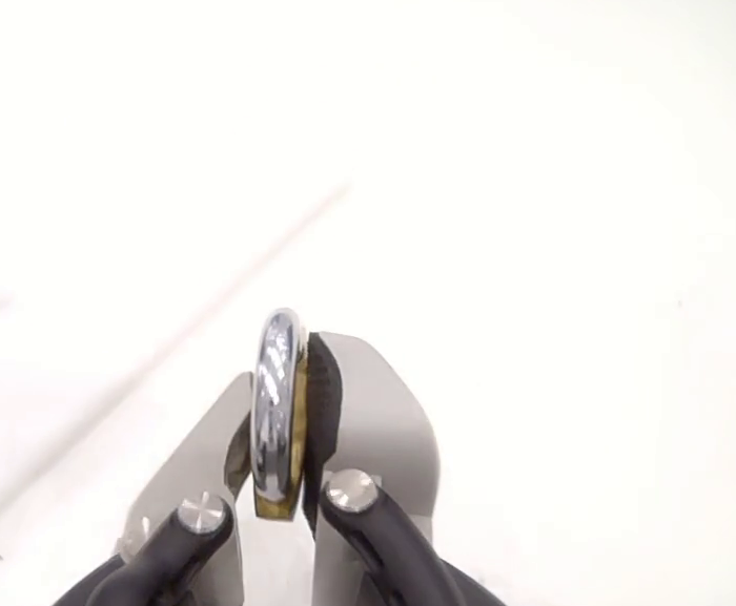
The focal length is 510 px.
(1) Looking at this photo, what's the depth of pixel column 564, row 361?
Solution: 20.5 centimeters
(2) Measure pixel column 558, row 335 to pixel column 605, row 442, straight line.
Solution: 4.5 centimeters
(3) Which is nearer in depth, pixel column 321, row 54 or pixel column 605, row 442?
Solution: pixel column 605, row 442
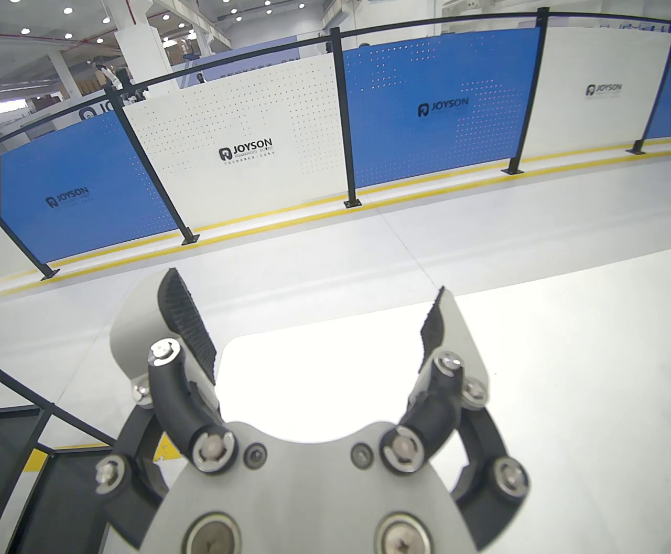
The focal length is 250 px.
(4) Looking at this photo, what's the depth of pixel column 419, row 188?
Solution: 209.1 centimeters
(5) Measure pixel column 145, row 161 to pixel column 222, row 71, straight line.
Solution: 86.5 centimeters
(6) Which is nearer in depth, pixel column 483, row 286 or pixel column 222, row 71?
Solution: pixel column 483, row 286
